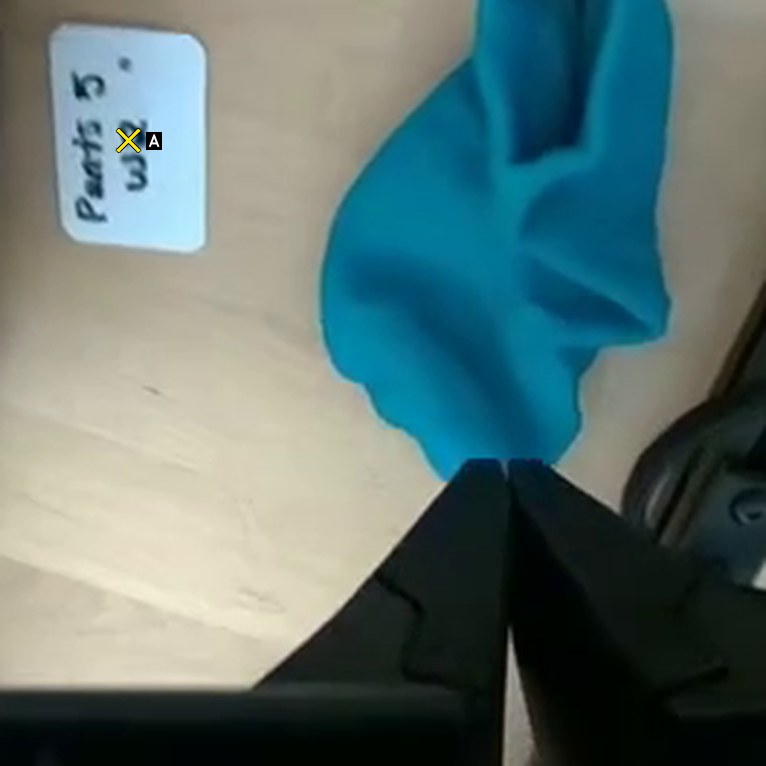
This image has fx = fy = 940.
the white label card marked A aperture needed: 3.7 cm
